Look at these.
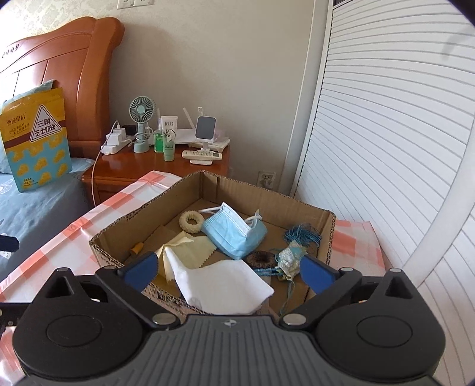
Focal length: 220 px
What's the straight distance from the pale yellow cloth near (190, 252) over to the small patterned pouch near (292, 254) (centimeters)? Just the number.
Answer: 13.8
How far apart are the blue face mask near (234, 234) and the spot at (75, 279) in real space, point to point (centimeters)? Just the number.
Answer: 24.4
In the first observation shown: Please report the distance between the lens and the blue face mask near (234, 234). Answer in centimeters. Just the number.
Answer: 30.4
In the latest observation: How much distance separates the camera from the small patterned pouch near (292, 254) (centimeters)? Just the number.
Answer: 28.9
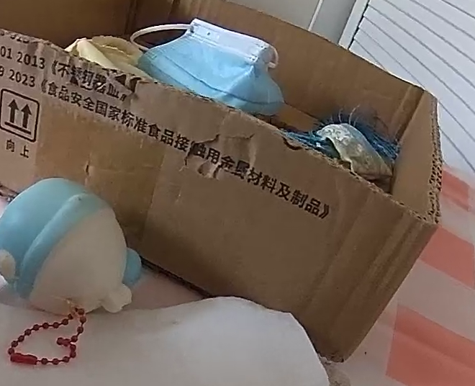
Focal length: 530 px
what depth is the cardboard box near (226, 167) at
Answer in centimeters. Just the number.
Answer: 19.1
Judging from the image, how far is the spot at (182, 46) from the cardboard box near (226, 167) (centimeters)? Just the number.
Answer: 19.0
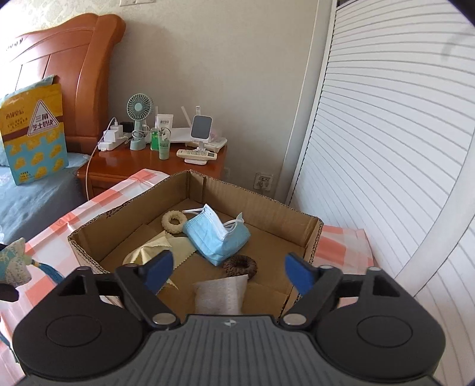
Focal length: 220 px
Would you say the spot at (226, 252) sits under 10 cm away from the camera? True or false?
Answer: false
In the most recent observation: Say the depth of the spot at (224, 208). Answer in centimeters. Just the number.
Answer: 39.9
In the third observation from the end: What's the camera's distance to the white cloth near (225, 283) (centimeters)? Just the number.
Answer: 23.6
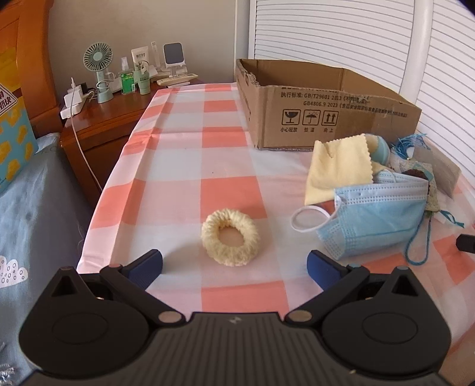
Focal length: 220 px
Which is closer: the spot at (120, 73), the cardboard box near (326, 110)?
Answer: cardboard box near (326, 110)
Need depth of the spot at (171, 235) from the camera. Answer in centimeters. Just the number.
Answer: 16.7
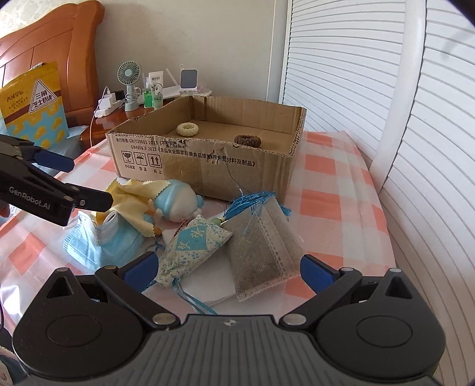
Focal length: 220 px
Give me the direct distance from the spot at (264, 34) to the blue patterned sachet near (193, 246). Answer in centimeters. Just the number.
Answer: 104.2
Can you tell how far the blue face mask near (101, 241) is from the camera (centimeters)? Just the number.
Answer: 16.4
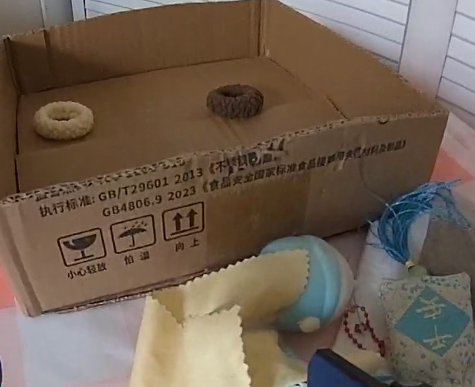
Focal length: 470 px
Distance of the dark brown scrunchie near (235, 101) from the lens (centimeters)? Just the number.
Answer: 33.7
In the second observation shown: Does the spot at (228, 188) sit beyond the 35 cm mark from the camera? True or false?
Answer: false
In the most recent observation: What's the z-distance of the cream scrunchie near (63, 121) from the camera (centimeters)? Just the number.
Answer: 31.9
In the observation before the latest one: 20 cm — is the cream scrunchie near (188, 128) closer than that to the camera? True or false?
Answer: false
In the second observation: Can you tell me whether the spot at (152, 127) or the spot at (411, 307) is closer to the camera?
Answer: spot at (152, 127)
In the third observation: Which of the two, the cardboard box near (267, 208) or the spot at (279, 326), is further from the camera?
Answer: cardboard box near (267, 208)
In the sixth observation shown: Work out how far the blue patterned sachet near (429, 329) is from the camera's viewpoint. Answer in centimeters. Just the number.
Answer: 20.0
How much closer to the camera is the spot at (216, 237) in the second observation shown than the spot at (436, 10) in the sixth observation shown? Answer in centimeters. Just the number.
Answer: 24.0
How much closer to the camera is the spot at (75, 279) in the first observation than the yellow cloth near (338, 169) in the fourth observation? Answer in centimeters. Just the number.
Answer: 11.0
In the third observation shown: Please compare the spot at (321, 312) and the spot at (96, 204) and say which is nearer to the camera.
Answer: spot at (321, 312)
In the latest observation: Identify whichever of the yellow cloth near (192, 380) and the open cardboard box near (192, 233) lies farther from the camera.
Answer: open cardboard box
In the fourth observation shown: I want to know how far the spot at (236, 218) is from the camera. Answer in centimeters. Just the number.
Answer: 16.6
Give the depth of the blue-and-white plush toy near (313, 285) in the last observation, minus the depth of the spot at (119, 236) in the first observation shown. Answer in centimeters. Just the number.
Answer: -5.6
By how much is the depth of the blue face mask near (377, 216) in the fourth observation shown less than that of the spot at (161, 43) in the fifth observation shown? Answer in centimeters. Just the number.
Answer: 63.7
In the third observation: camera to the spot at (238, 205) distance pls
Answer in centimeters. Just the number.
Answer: 38.2
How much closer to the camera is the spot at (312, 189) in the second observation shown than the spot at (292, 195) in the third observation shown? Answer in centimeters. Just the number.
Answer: 83.3
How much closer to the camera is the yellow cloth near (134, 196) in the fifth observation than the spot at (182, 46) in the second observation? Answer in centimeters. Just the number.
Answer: 12.6
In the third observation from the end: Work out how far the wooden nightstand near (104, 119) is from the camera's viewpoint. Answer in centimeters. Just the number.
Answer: 47.8
